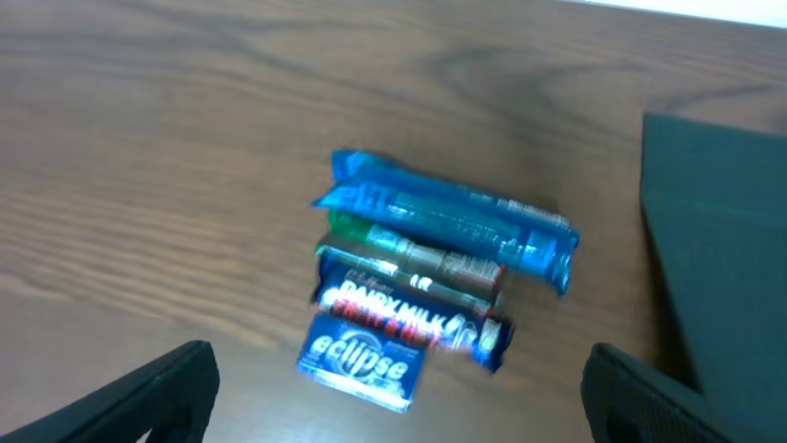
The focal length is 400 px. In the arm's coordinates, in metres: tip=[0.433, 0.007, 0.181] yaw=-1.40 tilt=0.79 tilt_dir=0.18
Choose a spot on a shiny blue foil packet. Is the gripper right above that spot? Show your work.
Shiny blue foil packet: pixel (357, 361)
Where the gripper would land: (395, 360)
Offset right in the image ≈ -0.024 m
Offset up in the image ≈ -0.001 m
Image right, in the arm's axes = (cos(yaw), sin(yaw)) = (cos(-1.40), sin(-1.40)) = (0.170, -0.985)
Image up, in the arm's axes = (-sin(yaw), cos(yaw)) = (0.985, 0.170)
Move = offset right × image right + offset up × image up = -0.024 × (0.170, -0.985) + (-0.001) × (0.985, 0.170) = (-0.005, 0.023) m
New position = tip + move = (0.433, 0.007) + (-0.005, 0.023) = (0.428, 0.030) m
Length of the move = √((-0.005)² + 0.023²) = 0.024 m
Lined up (within 0.02 m)? 0.024 ≥ 0.02, so no
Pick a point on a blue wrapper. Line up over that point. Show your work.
Blue wrapper: pixel (359, 294)
Where the gripper would land: (395, 360)
Offset right in the image ≈ -0.024 m
Offset up in the image ≈ 0.042 m
Image right, in the arm's axes = (cos(yaw), sin(yaw)) = (cos(-1.40), sin(-1.40)) = (0.170, -0.985)
Image up, in the arm's axes = (-sin(yaw), cos(yaw)) = (0.985, 0.170)
Move = offset right × image right + offset up × image up = -0.024 × (0.170, -0.985) + 0.042 × (0.985, 0.170) = (0.037, 0.031) m
New position = tip + move = (0.433, 0.007) + (0.037, 0.031) = (0.470, 0.038) m
Length of the move = √(0.037² + 0.031²) = 0.048 m
Lined up before the move (within 0.02 m)? 0.048 ≥ 0.02, so no
